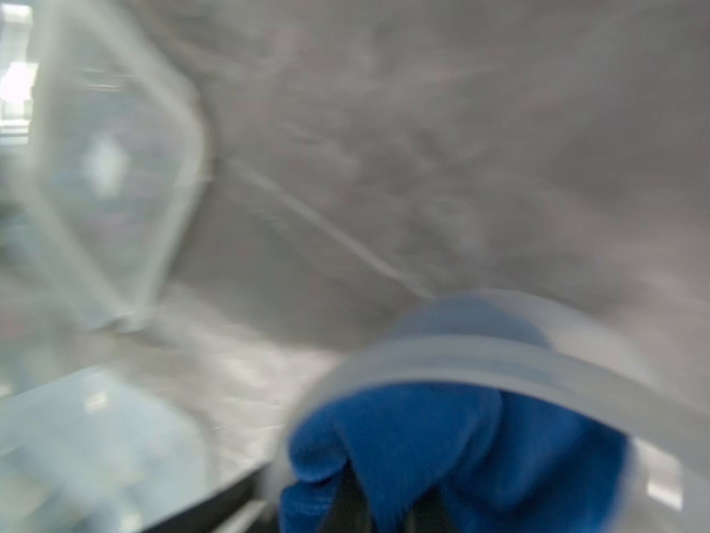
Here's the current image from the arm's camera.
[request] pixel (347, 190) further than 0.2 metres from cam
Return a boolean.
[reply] False
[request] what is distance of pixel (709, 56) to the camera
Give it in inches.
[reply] Around 3.6 inches
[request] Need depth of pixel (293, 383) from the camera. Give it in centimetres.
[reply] Around 20.4 centimetres
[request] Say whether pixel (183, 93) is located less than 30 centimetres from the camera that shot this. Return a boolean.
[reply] True
